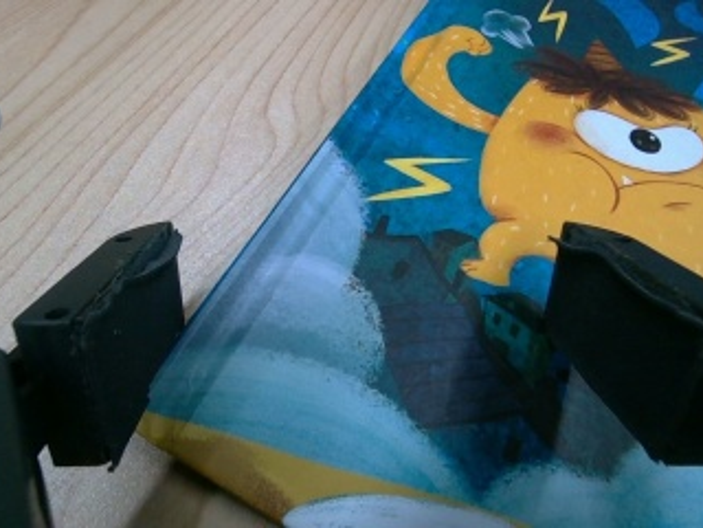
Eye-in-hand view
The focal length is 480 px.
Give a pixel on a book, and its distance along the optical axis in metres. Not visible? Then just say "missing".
column 528, row 166, 0.118m
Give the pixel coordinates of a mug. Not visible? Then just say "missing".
missing
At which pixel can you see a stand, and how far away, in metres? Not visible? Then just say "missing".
missing
